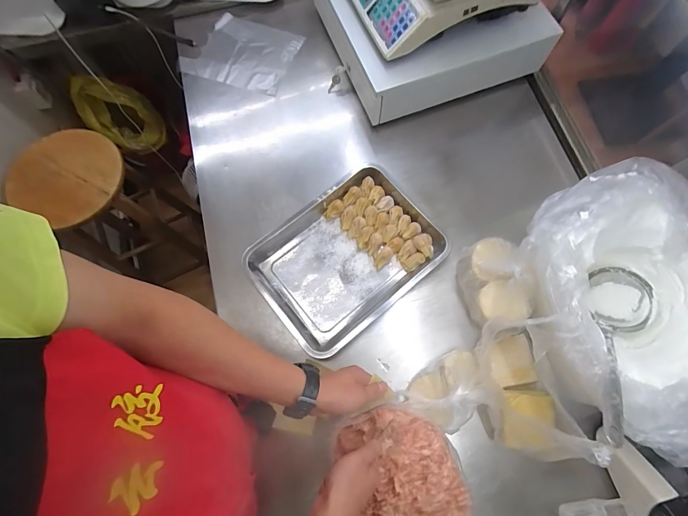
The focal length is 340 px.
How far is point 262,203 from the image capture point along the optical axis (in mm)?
747

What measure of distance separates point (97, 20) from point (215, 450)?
1043mm

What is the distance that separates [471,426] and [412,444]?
0.15 m

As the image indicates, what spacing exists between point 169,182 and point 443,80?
1.16 meters

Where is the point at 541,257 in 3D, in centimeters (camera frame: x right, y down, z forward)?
(28.4, 0.0, 48.8)

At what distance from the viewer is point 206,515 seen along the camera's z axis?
0.31 metres

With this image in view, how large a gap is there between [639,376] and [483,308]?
213 mm

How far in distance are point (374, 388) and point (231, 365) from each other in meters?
0.21

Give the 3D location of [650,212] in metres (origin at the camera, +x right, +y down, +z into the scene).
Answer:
(0.438, -0.066, 0.483)

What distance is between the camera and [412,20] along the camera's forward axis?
24.02 inches

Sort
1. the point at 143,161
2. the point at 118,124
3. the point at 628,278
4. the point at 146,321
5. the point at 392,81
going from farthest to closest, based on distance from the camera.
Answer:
the point at 143,161 > the point at 118,124 > the point at 392,81 > the point at 628,278 > the point at 146,321

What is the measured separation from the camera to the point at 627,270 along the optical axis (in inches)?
21.35

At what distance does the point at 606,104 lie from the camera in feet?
5.32

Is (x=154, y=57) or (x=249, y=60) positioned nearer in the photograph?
(x=249, y=60)

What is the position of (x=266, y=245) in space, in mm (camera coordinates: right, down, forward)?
(-154, -24, 673)

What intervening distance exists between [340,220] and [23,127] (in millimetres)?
949

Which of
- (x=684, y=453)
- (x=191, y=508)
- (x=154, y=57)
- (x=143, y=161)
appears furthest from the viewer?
(x=143, y=161)

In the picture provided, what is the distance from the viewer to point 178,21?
866 mm

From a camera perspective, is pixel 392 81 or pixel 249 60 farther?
pixel 249 60

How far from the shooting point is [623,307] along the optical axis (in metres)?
0.55

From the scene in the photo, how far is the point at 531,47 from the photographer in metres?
0.69

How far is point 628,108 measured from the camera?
1.56m

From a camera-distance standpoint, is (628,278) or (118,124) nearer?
(628,278)
